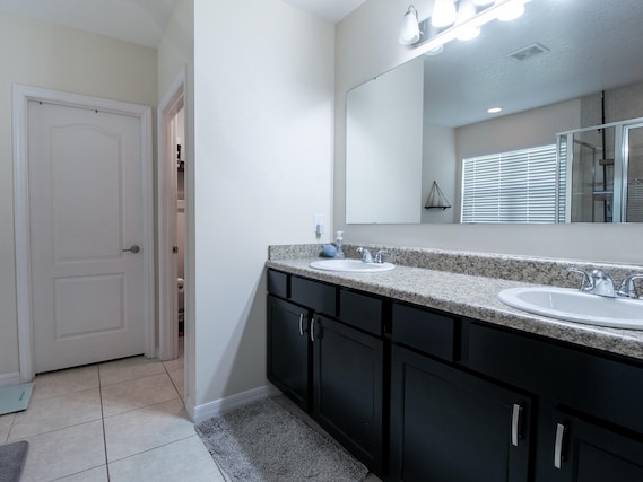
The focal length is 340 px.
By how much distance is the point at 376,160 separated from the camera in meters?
2.19

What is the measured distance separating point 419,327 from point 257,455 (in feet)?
3.50

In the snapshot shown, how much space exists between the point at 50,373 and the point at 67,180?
56.1 inches

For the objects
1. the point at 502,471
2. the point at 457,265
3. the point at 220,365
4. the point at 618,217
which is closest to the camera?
the point at 502,471

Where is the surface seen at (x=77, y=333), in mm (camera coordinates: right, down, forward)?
(-1859, 705, 2519)

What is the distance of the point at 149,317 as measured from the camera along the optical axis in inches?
107

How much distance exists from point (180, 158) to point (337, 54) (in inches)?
69.8

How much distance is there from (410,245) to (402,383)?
2.93 ft

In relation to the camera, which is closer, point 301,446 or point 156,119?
point 301,446

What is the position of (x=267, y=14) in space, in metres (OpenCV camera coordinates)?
(-0.33, -1.38, 2.07)

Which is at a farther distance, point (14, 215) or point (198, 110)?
point (14, 215)

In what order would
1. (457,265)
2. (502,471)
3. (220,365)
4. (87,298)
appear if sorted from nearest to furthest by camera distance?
(502,471)
(457,265)
(220,365)
(87,298)

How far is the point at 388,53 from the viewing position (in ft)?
6.67

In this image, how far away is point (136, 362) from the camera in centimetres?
265

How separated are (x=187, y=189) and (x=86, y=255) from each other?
124 centimetres

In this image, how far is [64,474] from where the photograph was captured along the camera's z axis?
1453 mm

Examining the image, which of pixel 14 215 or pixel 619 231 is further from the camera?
pixel 14 215

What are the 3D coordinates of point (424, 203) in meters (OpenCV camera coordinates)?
(0.56, -0.20, 1.90)

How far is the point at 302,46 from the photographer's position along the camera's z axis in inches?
88.1

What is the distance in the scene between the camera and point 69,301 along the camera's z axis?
2.48m

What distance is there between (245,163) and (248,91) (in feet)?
1.38

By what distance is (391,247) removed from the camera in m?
2.00

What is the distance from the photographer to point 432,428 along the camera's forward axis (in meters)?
1.16
